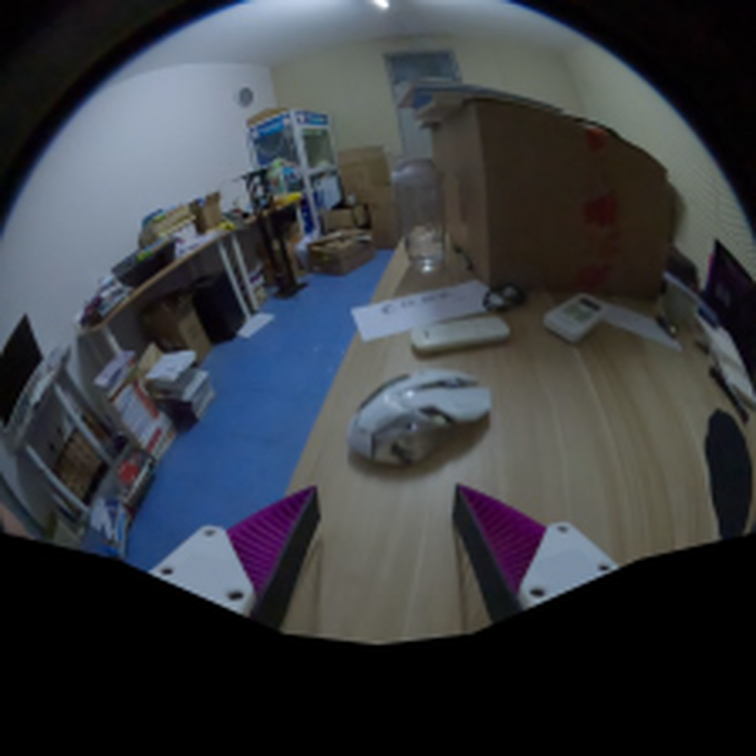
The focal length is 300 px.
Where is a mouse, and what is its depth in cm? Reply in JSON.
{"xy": [406, 420], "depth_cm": 22.3}
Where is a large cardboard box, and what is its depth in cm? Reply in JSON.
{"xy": [534, 194], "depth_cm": 31.2}
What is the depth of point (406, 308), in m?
0.426
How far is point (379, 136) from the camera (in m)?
2.632
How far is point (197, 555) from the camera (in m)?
0.072
